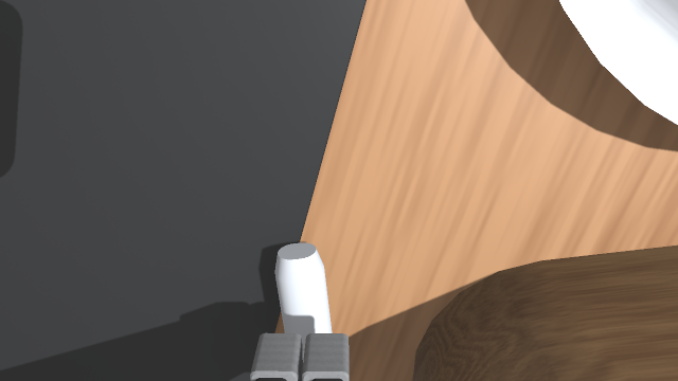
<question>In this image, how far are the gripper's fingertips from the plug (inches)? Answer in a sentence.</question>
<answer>Right now, the plug is 0.8 inches from the gripper tips.</answer>
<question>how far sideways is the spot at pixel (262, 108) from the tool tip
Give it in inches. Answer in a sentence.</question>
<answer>Measured left/right from the fingertips, the spot at pixel (262, 108) sits 0.4 inches left.</answer>
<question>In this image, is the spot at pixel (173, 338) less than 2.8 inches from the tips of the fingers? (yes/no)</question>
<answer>yes</answer>
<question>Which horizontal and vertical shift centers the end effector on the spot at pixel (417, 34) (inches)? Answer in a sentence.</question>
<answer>The alignment correction needed for the spot at pixel (417, 34) in the end effector's frame is 1.1 inches right and 3.3 inches up.</answer>
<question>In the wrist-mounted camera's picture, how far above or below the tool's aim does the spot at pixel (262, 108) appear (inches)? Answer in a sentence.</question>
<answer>Seen from the wrist camera, the spot at pixel (262, 108) sits off the gripper axis vertically, at 2.5 inches up.</answer>
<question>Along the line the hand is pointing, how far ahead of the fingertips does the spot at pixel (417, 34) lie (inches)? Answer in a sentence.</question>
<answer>In the pointing direction, the distance still to close between the jaws and the spot at pixel (417, 34) is 0.9 inches.</answer>
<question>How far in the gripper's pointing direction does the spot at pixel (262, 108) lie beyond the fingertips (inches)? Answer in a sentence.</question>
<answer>To be level with the spot at pixel (262, 108), the gripper must still advance 0.9 inches.</answer>
